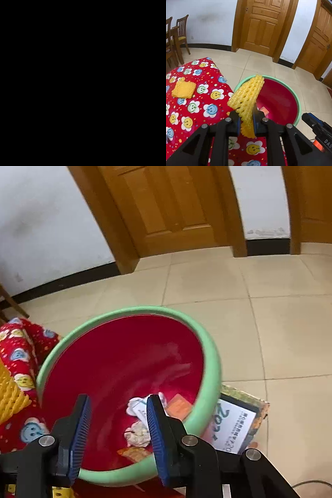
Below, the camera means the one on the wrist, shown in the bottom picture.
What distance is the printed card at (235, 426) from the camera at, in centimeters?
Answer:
About 37.4 cm
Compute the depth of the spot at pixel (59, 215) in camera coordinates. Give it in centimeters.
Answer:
About 128.3 cm
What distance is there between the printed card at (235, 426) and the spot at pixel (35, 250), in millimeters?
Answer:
About 1931 mm
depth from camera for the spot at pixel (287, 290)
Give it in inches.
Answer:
About 40.6 in
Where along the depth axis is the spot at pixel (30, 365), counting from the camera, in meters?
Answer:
About 0.265 m
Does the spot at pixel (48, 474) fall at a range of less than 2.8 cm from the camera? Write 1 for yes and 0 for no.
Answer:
0
